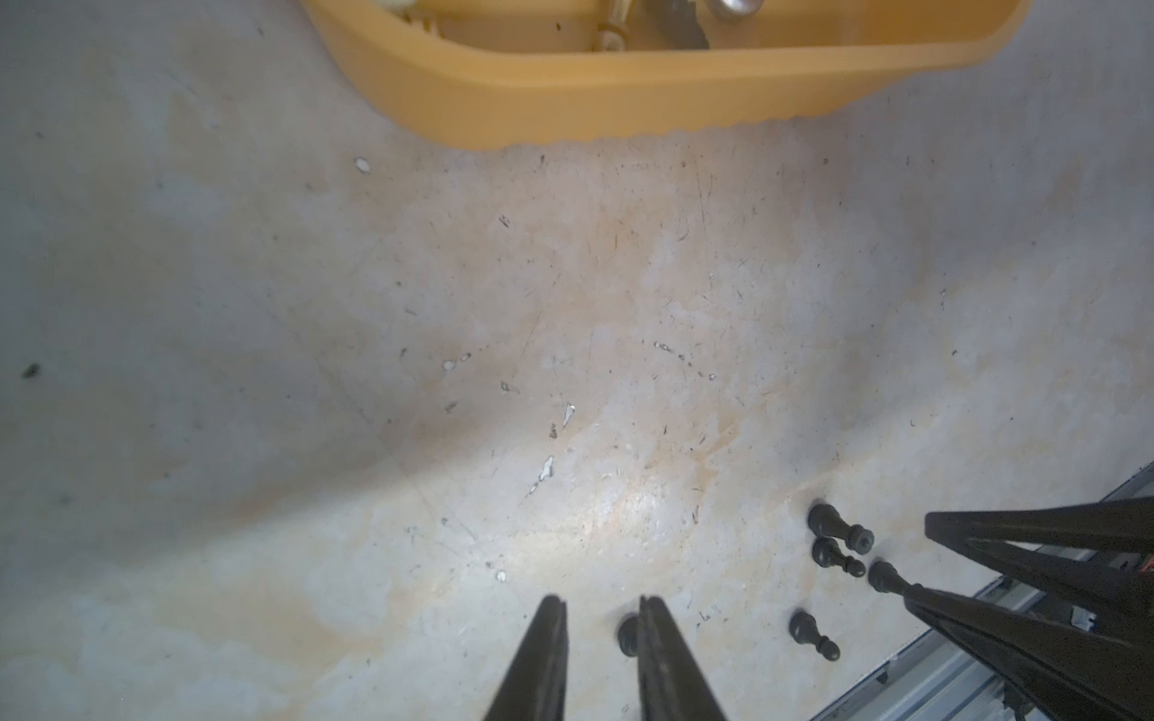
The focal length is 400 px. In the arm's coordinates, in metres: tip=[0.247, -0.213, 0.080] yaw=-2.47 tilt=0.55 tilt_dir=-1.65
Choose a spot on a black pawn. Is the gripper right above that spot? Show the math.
Black pawn: pixel (803, 626)
Going straight down, the gripper lands at: (521, 502)
Offset right in the image ~ 0.148 m
Offset up in the image ~ -0.083 m
Image right, in the arm's axes = (cos(yaw), sin(yaw)) = (cos(-2.47), sin(-2.47)) = (-0.783, -0.622)
Image up, in the arm's axes = (-sin(yaw), cos(yaw)) = (0.622, -0.783)
Move = offset right * image right + offset up * image up = 0.148 * (-0.783, -0.622) + (-0.083) * (0.622, -0.783) = (-0.168, -0.027) m
New position = tip + move = (0.247, -0.213) + (-0.168, -0.027) = (0.079, -0.240) m
Distance to move = sqrt((-0.168)**2 + (-0.027)**2) = 0.170 m
Lined up (within 0.02 m)? 0.170 >= 0.02, so no
